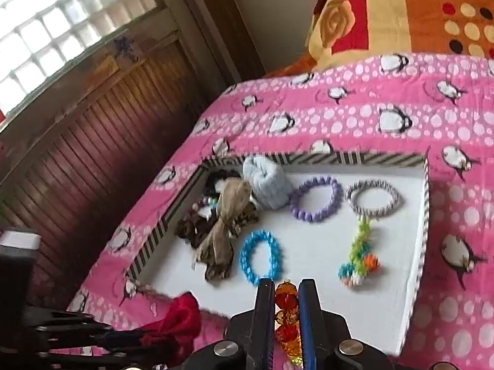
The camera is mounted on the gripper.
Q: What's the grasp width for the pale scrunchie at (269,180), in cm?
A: 4.4 cm
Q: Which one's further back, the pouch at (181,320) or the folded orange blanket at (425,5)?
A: the folded orange blanket
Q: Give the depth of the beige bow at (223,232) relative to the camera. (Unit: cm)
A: 34.6 cm
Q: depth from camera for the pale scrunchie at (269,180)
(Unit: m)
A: 0.354 m
